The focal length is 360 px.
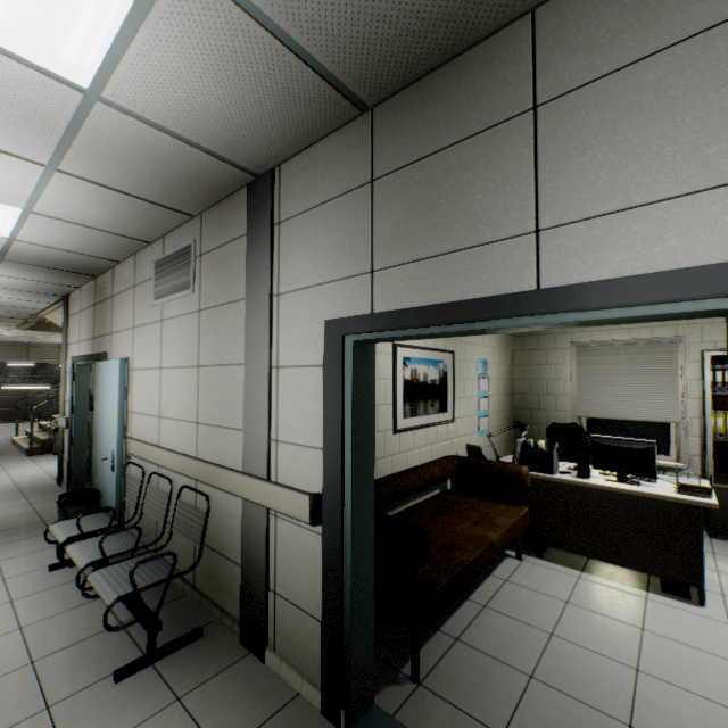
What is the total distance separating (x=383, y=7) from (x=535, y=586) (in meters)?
4.12

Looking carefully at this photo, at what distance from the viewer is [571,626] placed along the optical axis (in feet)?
8.99

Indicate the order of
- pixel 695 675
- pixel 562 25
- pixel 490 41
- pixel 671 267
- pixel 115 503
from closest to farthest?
1. pixel 671 267
2. pixel 562 25
3. pixel 490 41
4. pixel 695 675
5. pixel 115 503

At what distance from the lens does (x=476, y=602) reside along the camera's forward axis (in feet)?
9.93

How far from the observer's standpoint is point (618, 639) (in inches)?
102

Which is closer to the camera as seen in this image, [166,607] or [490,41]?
[490,41]

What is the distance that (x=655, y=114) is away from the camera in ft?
3.85

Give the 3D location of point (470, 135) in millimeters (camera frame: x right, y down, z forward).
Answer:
(464, -995, 1588)

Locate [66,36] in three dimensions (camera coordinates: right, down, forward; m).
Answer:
(-1.25, -1.38, 1.54)

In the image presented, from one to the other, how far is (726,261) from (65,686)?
379 cm

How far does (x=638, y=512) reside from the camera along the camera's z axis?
3293 mm

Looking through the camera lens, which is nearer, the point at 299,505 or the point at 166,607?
the point at 299,505

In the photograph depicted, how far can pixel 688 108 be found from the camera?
112 cm

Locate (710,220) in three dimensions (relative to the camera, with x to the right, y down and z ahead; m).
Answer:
(1.03, -0.43, 1.08)

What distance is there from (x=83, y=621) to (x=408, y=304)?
134 inches

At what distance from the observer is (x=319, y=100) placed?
74.1 inches

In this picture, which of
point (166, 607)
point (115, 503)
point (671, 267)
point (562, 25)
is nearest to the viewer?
point (671, 267)

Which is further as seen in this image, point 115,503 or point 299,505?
point 115,503

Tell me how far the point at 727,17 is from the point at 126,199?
3.54 meters

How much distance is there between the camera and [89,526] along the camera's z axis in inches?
134

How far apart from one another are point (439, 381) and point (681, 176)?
10.7 feet

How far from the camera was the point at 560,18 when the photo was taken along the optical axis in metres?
1.37

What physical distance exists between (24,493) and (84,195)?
554 centimetres
